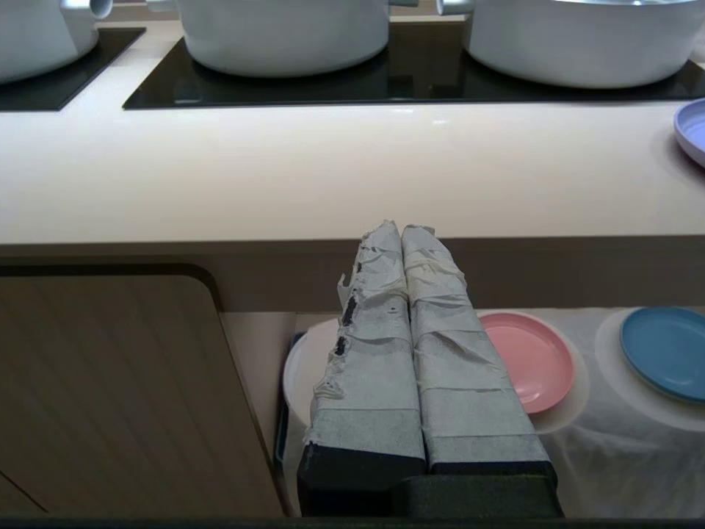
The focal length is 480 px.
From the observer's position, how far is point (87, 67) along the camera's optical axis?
0.744 metres

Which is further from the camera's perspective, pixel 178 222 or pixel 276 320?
pixel 276 320

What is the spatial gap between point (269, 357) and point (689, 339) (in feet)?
2.384

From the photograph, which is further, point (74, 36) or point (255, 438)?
point (74, 36)

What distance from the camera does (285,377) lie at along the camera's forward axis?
2.624ft

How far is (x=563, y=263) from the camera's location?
424 millimetres

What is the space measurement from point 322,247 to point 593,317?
683 millimetres

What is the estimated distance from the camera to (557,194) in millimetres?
453

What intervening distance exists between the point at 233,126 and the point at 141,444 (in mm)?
447

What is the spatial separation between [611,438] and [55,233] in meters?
0.792

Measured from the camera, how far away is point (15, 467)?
706 mm

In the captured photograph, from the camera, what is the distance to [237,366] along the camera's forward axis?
534 millimetres

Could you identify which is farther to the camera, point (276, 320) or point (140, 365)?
point (276, 320)

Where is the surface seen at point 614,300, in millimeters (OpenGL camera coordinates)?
(255, -36, -461)

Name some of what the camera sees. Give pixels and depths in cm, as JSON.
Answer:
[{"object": "round pink plate", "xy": [533, 359], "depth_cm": 80.9}, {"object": "blue plate", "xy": [687, 355], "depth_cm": 80.4}]

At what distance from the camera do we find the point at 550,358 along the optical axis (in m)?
0.802

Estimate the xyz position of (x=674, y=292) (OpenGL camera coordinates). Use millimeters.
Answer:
(306, -26, -447)

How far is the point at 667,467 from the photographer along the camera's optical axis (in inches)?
29.01
